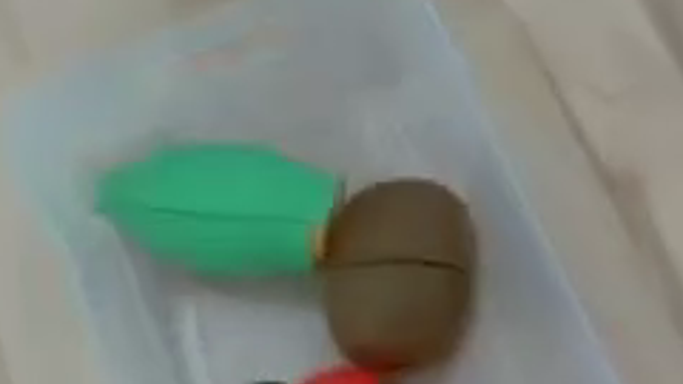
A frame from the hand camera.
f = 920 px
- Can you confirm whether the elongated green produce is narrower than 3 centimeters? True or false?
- false
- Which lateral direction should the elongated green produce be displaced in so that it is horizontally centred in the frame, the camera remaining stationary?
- right
